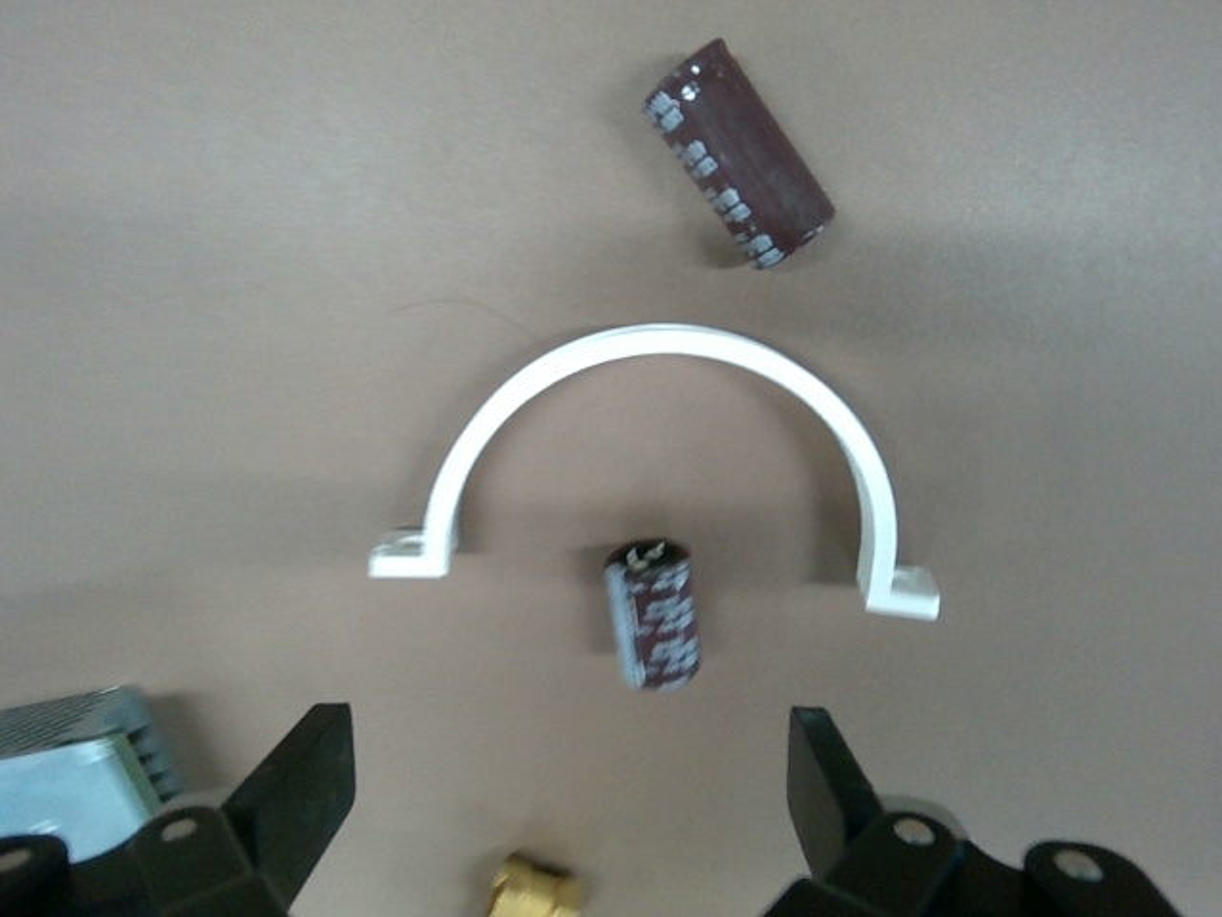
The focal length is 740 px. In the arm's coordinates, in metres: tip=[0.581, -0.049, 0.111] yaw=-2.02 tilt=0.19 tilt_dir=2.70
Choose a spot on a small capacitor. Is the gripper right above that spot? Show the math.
Small capacitor: at (653, 612)
Spot straight below the gripper: (588, 547)
Gap right in the picture ≈ 0.023 m
Gap up in the picture ≈ -0.014 m
Picture right, in the arm's axes = (cos(yaw), sin(yaw)) = (cos(-2.02), sin(-2.02)) = (-0.434, -0.901)
Picture up, in the arm's axes = (-sin(yaw), cos(yaw)) = (0.901, -0.434)
Move = gap right × picture right + gap up × picture up = 0.023 × (-0.434, -0.901) + (-0.014) × (0.901, -0.434) = (-0.023, -0.015) m
New position = tip + move = (0.581, -0.049) + (-0.023, -0.015) = (0.558, -0.064) m
Length of the move = √((-0.023)² + (-0.015)²) = 0.027 m
Lined up (within 0.02 m)? 0.027 ≥ 0.02, so no
